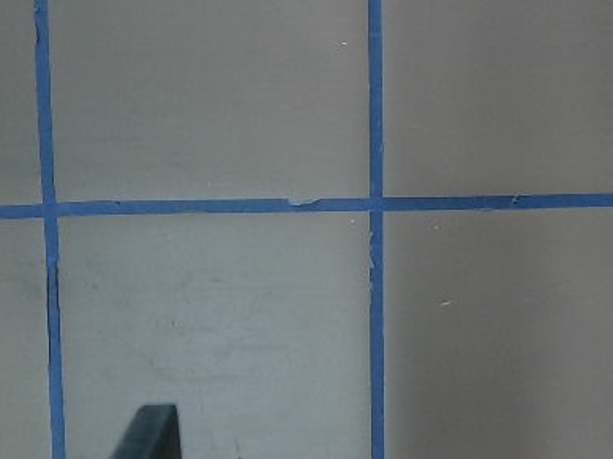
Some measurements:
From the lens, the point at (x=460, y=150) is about 52.5 cm away.
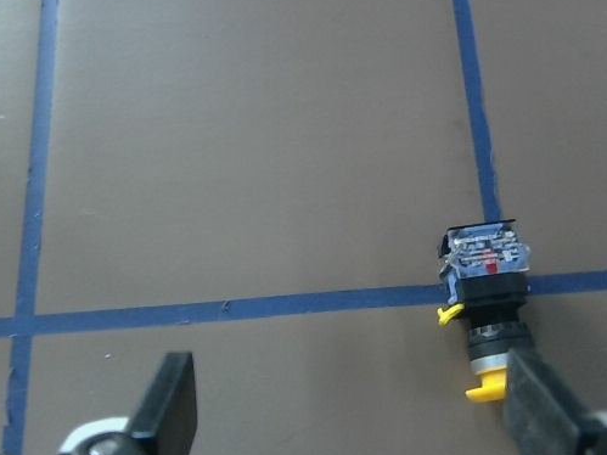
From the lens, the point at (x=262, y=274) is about 28.6 cm away.
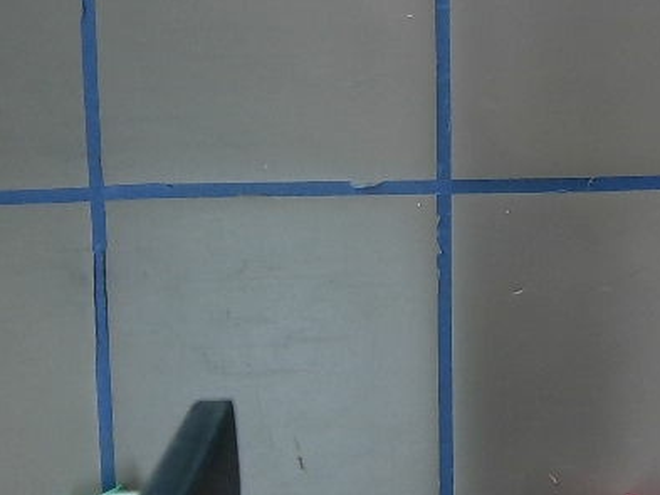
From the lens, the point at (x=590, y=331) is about 52.4 cm away.
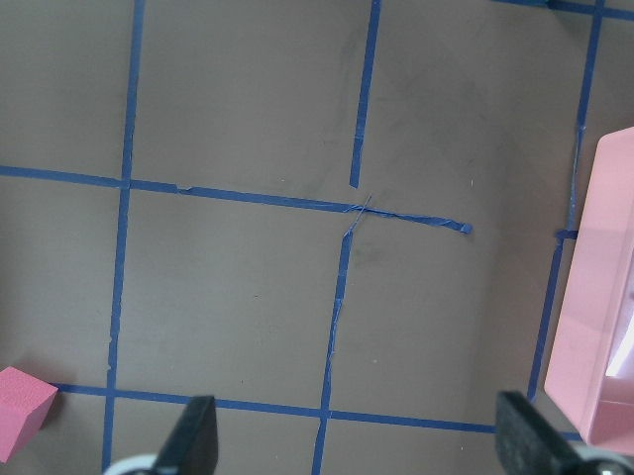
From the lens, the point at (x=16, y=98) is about 47.6 cm away.
